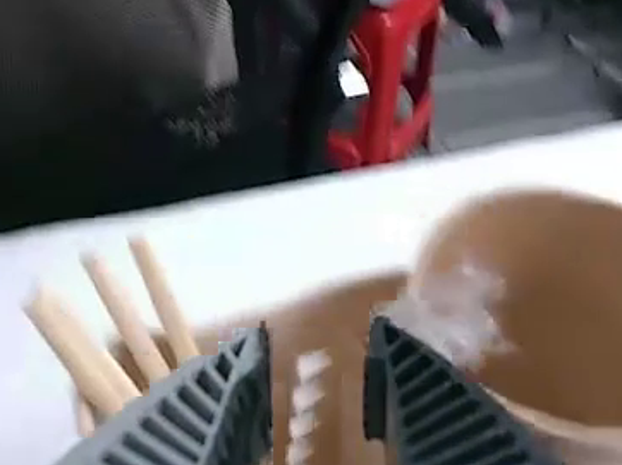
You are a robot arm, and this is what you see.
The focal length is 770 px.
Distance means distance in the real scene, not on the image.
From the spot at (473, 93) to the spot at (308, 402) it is 1692 mm.
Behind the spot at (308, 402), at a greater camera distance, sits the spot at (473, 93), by 1602 mm.
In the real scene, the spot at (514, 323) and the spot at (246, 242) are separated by 232 mm, point to point.
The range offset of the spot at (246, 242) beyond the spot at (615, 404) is 225 mm.
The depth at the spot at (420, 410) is 105 mm.
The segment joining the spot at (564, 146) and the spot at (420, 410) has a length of 460 mm.
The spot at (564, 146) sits 529 mm from the camera.
